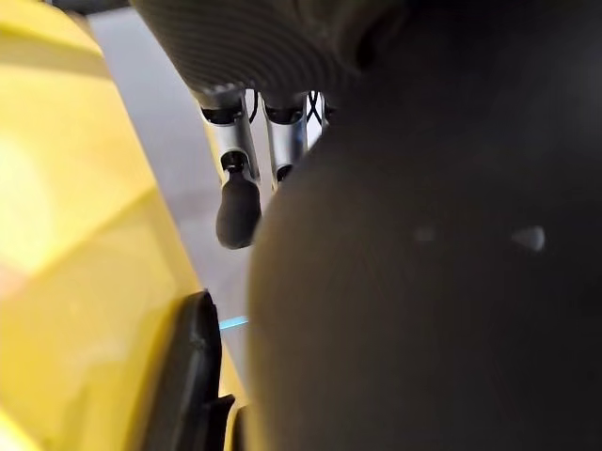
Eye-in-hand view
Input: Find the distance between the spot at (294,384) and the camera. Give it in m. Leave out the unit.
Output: 0.064
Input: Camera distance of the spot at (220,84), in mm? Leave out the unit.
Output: 82
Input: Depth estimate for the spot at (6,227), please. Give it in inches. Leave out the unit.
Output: 6.0
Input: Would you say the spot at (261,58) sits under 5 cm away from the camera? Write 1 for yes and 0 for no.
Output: 0
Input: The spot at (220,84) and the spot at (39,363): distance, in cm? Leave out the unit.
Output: 17.6
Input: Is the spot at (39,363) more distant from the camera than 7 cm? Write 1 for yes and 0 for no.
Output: 1
